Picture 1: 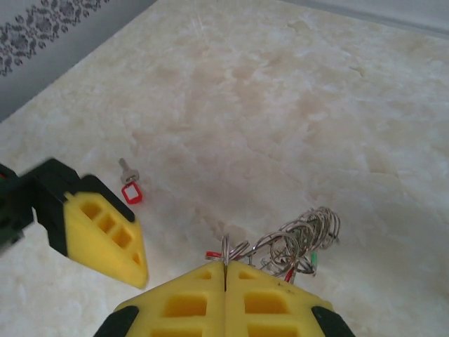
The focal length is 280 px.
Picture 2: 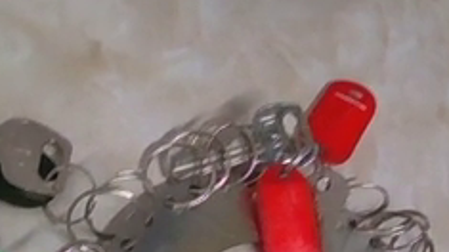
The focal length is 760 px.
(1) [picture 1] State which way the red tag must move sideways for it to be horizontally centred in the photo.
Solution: Right.
